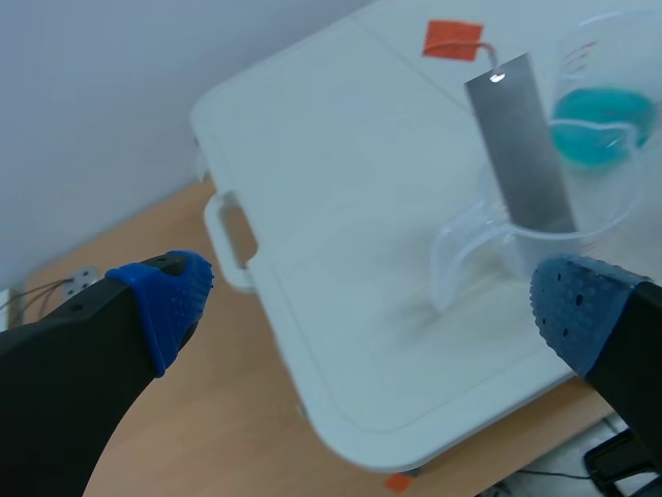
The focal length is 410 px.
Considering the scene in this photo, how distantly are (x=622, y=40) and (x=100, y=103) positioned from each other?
27.49 inches

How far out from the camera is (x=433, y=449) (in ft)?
0.870

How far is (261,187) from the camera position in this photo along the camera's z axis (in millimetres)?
439

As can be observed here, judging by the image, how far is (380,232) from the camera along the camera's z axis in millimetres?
369

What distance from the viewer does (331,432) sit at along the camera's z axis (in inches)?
11.17

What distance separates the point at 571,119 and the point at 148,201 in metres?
0.747

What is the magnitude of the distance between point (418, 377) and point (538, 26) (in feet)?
1.422

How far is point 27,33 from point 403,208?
1.905 ft

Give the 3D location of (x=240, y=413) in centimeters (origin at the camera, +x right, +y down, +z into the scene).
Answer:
(-12.5, 21.0, 54.0)

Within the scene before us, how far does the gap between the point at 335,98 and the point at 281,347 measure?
1.031ft

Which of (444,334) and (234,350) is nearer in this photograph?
(444,334)

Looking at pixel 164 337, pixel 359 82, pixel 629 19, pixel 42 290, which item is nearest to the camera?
pixel 164 337

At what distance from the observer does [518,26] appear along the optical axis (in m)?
0.477

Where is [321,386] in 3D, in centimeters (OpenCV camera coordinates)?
(-1.0, 9.7, 30.3)

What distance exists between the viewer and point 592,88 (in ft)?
1.164

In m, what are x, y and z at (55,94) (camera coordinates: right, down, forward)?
(-0.429, -0.248, 0.618)

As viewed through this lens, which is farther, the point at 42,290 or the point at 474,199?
the point at 42,290

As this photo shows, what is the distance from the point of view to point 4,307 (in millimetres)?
757

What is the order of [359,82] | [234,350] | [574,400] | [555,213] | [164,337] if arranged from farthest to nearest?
[234,350]
[359,82]
[574,400]
[555,213]
[164,337]

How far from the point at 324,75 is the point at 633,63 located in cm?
33.2

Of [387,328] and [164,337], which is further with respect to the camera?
[387,328]

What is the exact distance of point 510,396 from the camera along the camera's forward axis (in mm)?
271

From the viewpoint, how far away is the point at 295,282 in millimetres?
360
